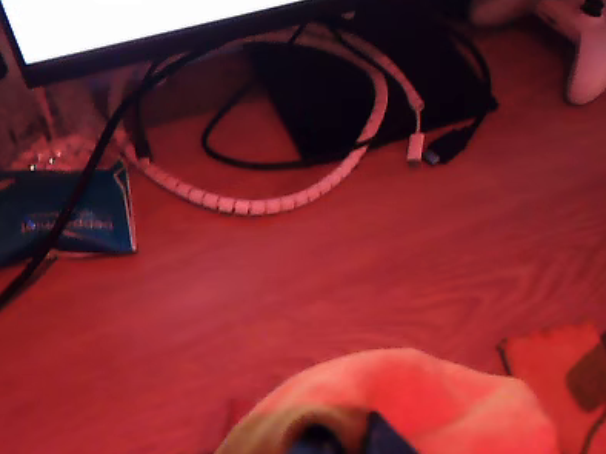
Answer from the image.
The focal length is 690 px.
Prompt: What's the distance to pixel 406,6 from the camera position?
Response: 26.8 inches

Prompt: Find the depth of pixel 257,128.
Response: 23.2 inches

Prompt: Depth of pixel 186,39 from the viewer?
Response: 19.0 inches

